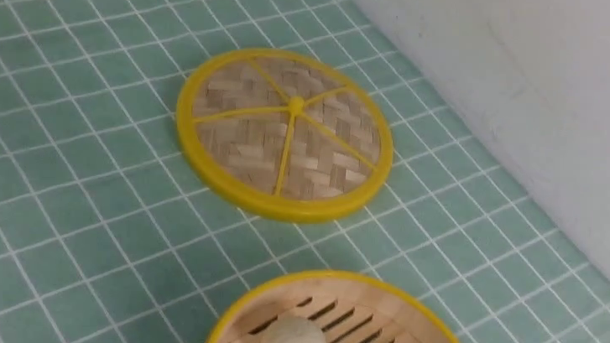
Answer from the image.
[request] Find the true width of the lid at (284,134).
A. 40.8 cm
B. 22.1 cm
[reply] B
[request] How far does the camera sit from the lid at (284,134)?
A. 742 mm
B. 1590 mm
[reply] A
